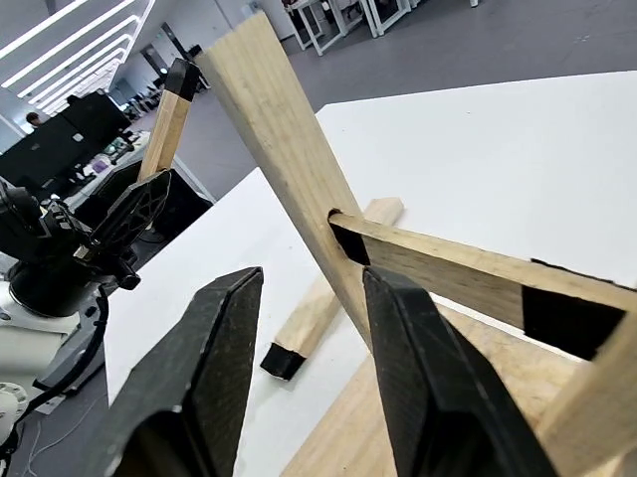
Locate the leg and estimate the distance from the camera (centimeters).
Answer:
(289, 150), 14.5 centimeters

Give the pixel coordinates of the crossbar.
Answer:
(449, 268)

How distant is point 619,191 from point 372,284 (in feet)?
0.950

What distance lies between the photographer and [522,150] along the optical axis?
33.4 cm

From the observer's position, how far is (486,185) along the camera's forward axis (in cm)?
32.8

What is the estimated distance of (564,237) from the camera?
0.247 metres

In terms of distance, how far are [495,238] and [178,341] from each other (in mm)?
292

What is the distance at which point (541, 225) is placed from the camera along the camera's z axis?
10.42 inches

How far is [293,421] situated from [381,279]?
22.4 centimetres

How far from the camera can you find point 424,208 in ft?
1.161

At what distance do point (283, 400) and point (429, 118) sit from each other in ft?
1.493

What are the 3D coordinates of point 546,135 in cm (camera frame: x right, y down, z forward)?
(25.3, -13.3, 33.1)

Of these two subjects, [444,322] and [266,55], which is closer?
[444,322]

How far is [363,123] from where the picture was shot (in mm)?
590

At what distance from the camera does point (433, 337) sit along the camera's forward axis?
6.2 centimetres

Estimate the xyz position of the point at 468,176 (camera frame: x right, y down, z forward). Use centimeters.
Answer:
(17.6, -9.3, 35.1)

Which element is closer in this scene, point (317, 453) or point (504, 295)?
point (504, 295)

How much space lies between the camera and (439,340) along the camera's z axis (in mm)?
62

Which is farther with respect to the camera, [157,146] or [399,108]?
[399,108]
